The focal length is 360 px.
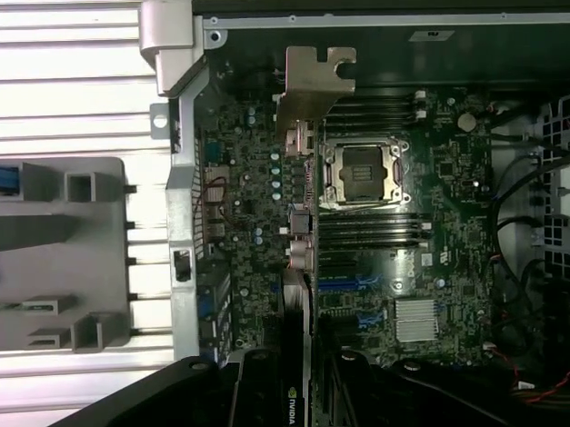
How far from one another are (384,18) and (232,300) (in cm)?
28.8

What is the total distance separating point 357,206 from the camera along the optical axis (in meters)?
0.378

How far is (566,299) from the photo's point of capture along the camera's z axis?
0.318m

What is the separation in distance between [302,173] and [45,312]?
29.9cm

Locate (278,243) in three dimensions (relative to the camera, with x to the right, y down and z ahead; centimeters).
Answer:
(-0.7, 3.2, 37.7)

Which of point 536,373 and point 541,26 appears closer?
point 541,26

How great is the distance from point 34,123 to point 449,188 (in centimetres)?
45.7

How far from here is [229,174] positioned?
37.6 centimetres

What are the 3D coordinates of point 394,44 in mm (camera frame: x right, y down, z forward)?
(81, -126, 267)

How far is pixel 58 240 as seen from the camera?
37.3 centimetres

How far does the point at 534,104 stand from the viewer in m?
0.398

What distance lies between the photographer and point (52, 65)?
0.388m

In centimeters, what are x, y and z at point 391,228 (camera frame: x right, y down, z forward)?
(11.2, 1.6, 37.9)

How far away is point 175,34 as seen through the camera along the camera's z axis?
0.738 feet

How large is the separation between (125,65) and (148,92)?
0.038 m

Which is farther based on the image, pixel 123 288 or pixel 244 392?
pixel 123 288

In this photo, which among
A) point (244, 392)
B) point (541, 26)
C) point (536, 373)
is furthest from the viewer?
point (536, 373)

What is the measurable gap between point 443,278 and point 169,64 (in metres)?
0.334

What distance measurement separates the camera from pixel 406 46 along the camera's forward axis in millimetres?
276

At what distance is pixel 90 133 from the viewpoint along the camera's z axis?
1.278 ft

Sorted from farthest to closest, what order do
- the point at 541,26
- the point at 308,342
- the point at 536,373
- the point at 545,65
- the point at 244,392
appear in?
the point at 536,373
the point at 545,65
the point at 541,26
the point at 308,342
the point at 244,392

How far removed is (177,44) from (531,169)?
0.384 meters

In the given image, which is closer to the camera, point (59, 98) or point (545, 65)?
point (545, 65)
